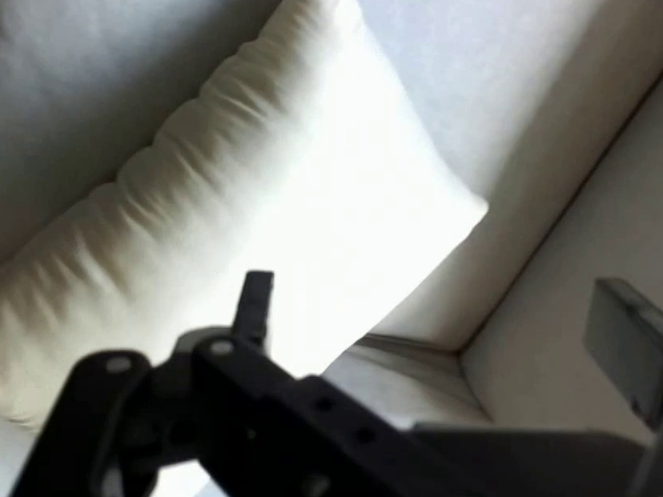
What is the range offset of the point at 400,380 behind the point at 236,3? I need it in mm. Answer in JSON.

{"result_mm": 236}

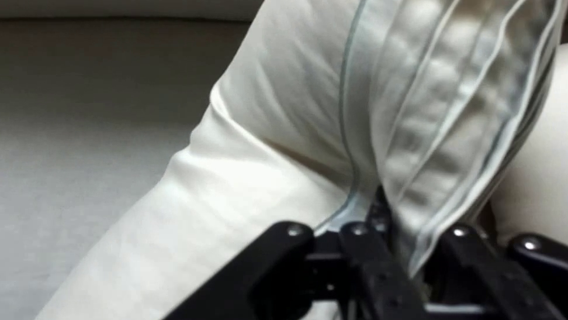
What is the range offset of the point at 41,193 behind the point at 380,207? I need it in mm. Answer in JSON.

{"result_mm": 333}

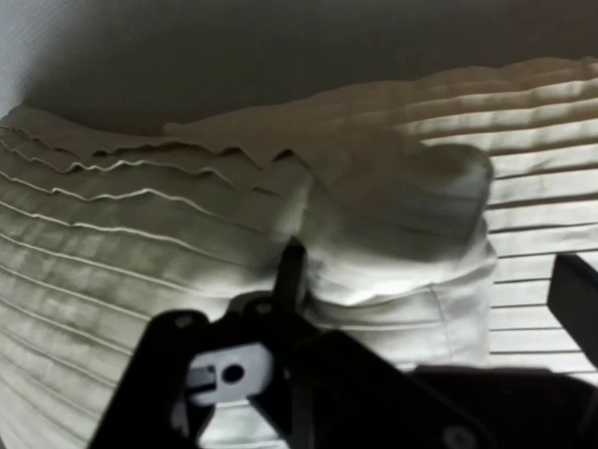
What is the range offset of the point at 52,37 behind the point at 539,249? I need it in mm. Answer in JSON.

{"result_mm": 176}

